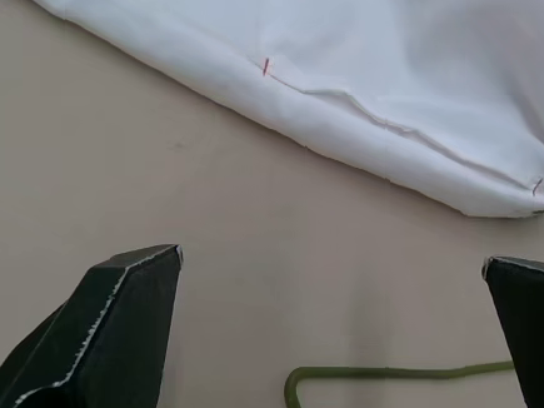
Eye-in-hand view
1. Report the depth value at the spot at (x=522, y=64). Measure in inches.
About 9.2 inches from the camera.
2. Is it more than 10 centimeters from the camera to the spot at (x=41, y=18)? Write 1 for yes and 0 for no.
1
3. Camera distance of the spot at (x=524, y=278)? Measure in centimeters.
Approximately 8.3 centimeters.
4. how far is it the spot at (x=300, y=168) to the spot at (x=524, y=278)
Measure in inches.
Around 5.3 inches.
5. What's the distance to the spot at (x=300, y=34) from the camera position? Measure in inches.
Roughly 8.4 inches.
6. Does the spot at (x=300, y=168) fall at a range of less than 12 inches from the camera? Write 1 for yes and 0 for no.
1
